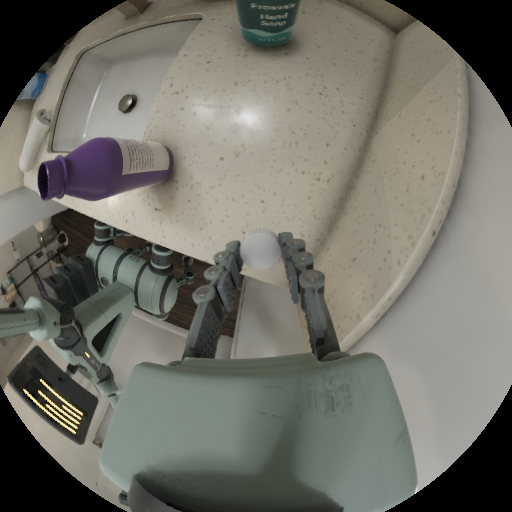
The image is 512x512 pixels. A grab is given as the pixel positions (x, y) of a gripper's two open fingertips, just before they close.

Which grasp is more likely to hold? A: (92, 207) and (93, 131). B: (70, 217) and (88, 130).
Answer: B

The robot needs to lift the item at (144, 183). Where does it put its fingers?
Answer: [[79, 137], [80, 207]]

